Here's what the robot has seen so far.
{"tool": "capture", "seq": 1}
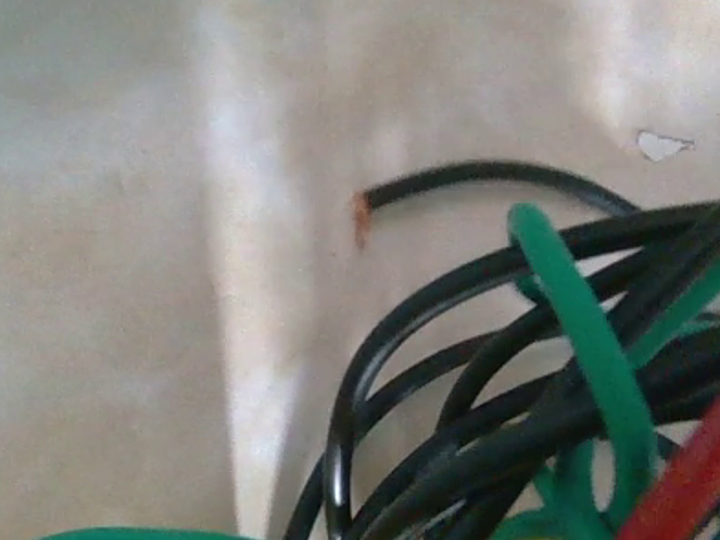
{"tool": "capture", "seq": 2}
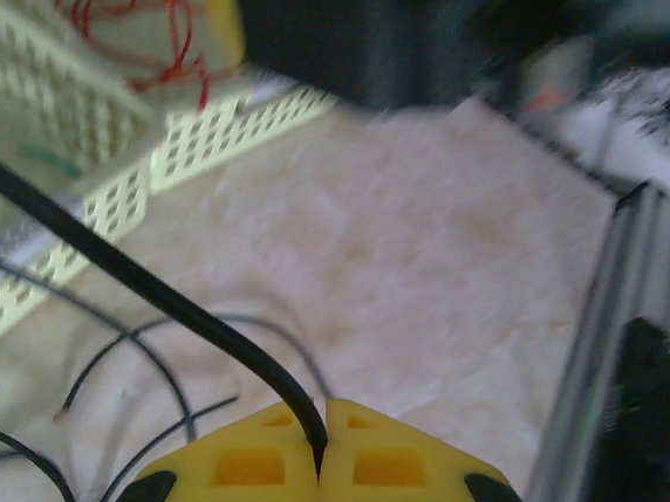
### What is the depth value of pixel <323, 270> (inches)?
12.5 inches.

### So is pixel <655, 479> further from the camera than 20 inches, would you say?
No.

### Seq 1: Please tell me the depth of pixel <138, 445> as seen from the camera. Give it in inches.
3.6 inches.

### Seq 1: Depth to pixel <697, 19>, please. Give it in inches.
5.4 inches.

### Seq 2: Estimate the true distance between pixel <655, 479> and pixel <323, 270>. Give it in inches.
10.2 inches.

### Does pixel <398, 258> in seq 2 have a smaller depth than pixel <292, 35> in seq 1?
No.

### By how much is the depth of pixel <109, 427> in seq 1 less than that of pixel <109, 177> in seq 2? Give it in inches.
4.4 inches.

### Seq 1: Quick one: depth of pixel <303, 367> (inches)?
3.9 inches.

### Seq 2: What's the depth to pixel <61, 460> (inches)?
8.2 inches.

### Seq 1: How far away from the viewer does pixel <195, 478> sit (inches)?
3.6 inches.

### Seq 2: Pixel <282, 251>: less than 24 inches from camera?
Yes.

